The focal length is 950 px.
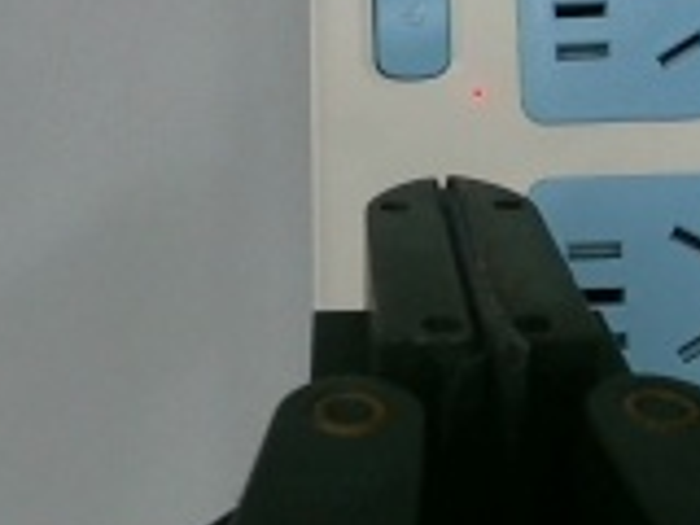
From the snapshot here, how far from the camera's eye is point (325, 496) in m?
0.064

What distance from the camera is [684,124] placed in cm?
13.7

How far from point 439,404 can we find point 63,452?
4.48 inches

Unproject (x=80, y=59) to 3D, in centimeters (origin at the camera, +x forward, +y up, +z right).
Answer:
(17.9, 3.9, -5.1)

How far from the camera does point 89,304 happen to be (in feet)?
0.573

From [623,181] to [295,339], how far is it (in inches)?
2.53

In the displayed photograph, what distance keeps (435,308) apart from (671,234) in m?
0.067

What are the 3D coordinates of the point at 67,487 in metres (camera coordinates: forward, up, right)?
(0.172, -0.040, -0.050)

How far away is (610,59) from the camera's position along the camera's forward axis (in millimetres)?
138

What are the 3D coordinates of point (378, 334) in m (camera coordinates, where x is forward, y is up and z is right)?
(0.079, -0.006, 0.002)

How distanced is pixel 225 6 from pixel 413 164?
58 mm

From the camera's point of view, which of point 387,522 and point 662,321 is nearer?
point 387,522

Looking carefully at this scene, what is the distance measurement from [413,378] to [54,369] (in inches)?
4.47

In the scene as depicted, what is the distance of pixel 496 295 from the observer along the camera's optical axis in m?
0.084

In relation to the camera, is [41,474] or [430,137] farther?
[41,474]

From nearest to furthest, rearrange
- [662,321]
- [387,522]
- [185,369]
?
1. [387,522]
2. [662,321]
3. [185,369]

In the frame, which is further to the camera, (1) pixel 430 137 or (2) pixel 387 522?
(1) pixel 430 137

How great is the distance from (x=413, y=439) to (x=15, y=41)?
0.142 m

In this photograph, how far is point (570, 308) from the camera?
8.1cm

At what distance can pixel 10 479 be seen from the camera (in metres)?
0.174

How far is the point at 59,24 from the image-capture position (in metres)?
0.180

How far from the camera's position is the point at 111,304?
0.174 m

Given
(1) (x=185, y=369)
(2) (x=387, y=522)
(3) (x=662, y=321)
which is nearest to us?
(2) (x=387, y=522)
